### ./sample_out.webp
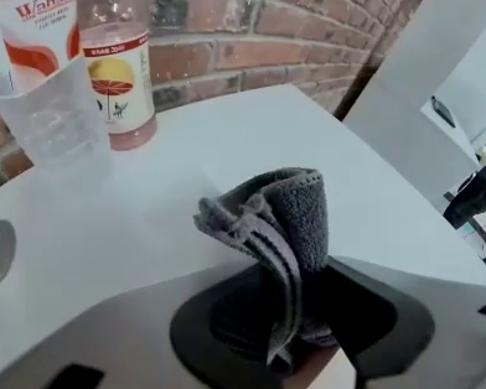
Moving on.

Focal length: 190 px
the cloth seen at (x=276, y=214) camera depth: 0.09 meters
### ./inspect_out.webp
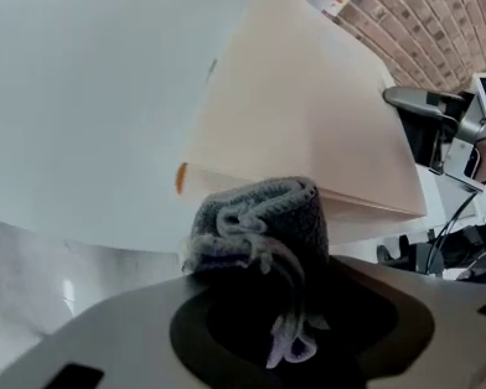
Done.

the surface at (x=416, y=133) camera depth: 0.18 meters
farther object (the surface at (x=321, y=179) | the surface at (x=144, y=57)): the surface at (x=144, y=57)
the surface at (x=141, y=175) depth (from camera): 0.15 meters
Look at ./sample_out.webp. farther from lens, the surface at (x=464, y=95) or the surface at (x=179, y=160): the surface at (x=464, y=95)
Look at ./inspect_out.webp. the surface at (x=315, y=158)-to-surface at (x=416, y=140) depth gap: 0.08 meters
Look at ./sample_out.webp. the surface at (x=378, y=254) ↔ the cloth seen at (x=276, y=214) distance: 0.17 meters
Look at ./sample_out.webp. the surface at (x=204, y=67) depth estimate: 0.23 meters
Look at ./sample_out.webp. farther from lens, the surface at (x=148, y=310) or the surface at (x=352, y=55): the surface at (x=352, y=55)
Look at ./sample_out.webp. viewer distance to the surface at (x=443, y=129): 0.43 meters
